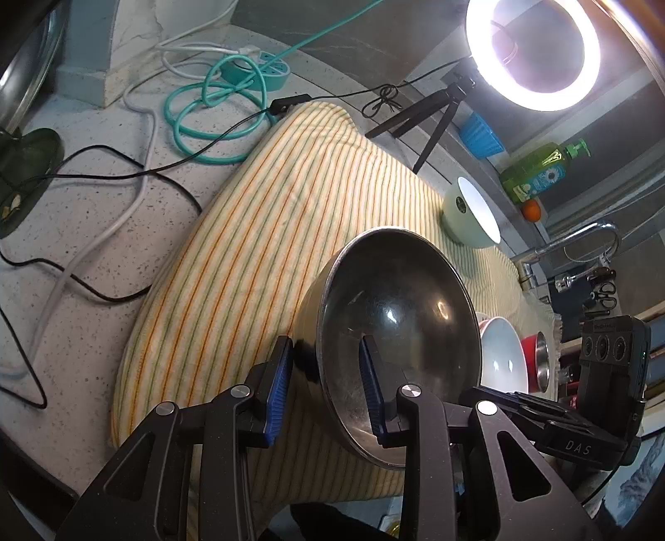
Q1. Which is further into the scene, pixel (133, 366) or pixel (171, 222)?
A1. Pixel (171, 222)

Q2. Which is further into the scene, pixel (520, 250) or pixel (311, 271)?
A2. Pixel (520, 250)

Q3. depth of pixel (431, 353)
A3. 18.2 cm

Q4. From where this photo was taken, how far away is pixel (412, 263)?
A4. 17.9 cm

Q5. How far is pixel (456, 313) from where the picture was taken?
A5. 18.3 cm

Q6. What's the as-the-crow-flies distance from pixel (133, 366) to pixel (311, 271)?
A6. 14.9 cm

